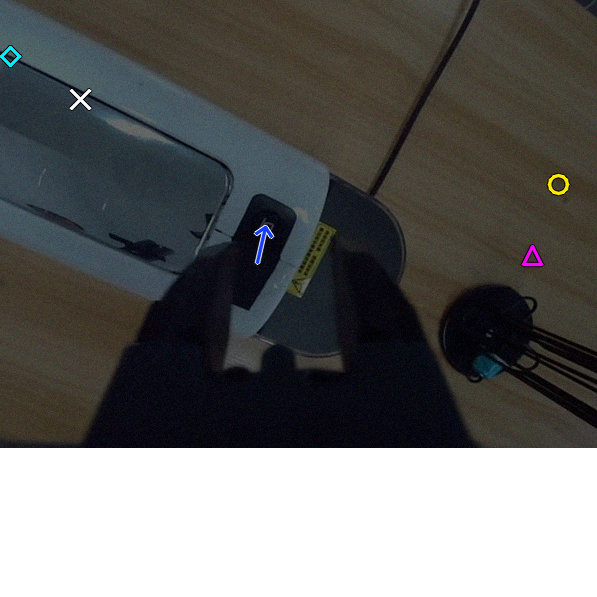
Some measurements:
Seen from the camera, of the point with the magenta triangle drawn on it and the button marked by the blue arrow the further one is the point with the magenta triangle drawn on it.
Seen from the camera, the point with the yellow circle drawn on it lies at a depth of forty-two centimetres.
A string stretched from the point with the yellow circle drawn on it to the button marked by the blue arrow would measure forty-one centimetres.
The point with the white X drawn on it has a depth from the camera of fourteen centimetres.
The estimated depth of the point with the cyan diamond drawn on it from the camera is thirteen centimetres.
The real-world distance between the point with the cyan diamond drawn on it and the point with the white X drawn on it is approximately three centimetres.
